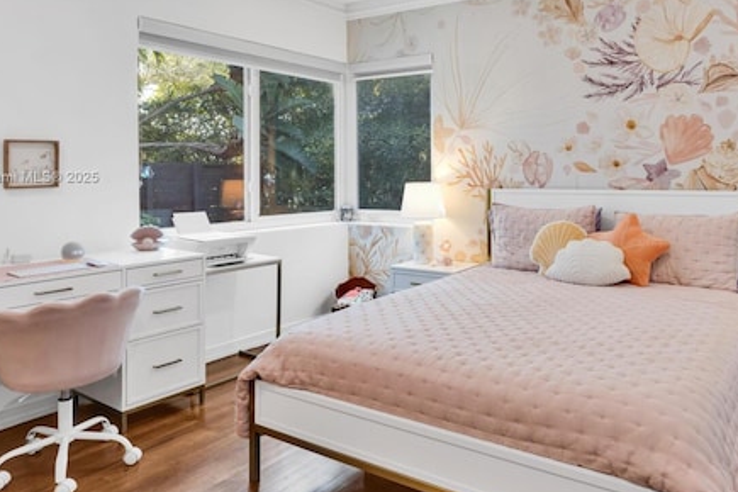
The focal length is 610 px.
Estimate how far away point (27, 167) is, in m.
3.008
